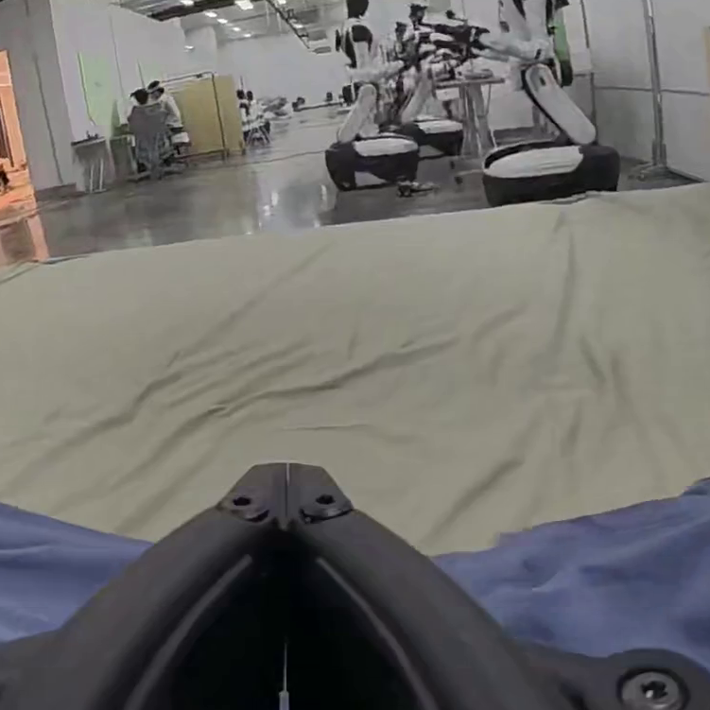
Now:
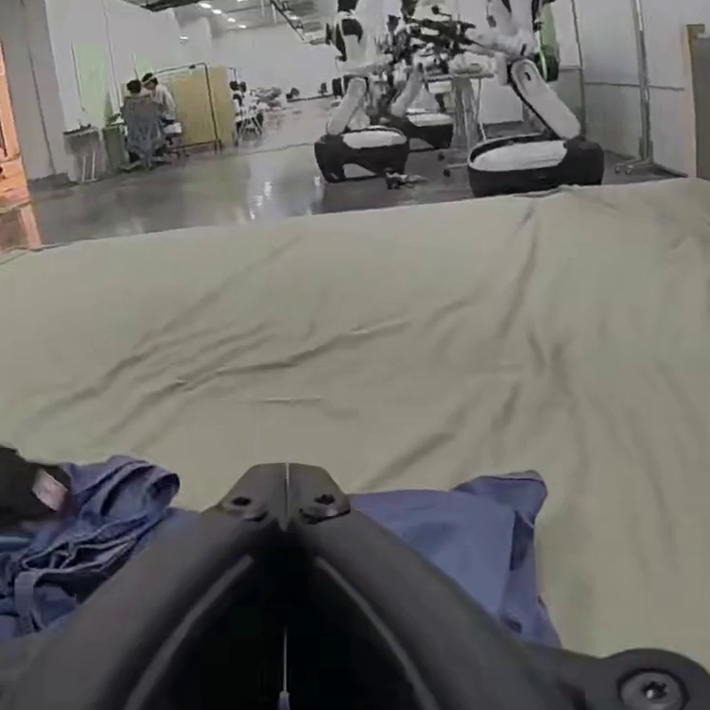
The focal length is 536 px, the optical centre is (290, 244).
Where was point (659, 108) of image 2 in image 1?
[672, 112]
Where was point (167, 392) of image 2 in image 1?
[204, 417]
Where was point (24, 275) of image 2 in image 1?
[33, 289]
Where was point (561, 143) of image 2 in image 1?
[577, 148]
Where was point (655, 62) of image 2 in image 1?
[667, 66]
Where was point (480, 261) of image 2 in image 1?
[519, 271]
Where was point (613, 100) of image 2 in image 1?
[624, 105]
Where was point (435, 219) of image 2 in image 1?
[464, 228]
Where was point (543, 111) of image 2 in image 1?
[557, 116]
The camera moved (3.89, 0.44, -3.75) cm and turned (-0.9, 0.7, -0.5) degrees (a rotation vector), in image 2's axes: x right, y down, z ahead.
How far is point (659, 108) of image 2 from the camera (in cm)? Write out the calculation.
Match in image 1: (672, 112)
Lens distortion: too large to triangulate
Estimated depth ≈ 278.6 cm
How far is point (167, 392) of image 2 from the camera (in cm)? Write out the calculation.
Match in image 1: (204, 417)
Lens distortion: too large to triangulate
Estimated depth ≈ 55.3 cm
